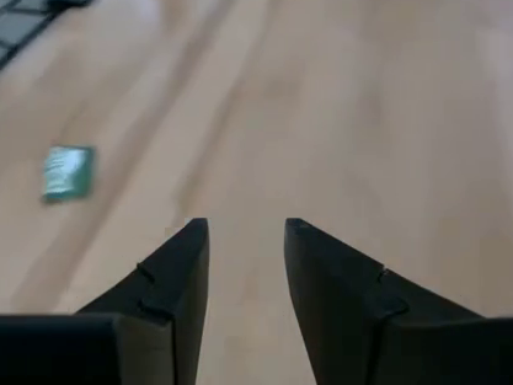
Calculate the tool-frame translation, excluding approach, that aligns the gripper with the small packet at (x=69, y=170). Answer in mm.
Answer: left 104 millimeters, down 43 millimeters
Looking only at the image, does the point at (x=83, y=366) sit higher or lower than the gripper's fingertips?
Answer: lower
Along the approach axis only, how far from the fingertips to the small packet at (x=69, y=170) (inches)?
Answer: approximately 6.3 inches
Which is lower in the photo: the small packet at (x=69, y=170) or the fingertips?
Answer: the fingertips
